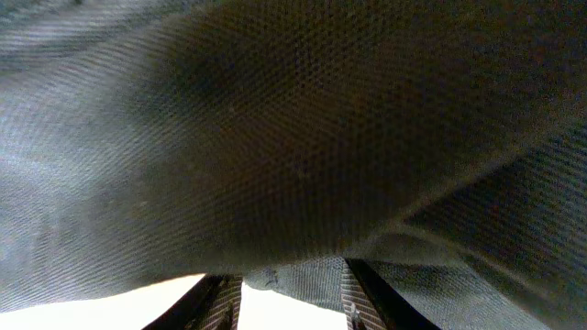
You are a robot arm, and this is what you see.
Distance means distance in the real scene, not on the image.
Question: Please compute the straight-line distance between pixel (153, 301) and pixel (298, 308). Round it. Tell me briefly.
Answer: Straight-line distance, pixel (153, 301) to pixel (298, 308): 7 centimetres.

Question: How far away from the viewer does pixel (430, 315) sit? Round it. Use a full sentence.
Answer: Pixel (430, 315) is at a depth of 10 centimetres.

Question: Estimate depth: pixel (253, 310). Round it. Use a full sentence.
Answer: The depth of pixel (253, 310) is 12 centimetres.

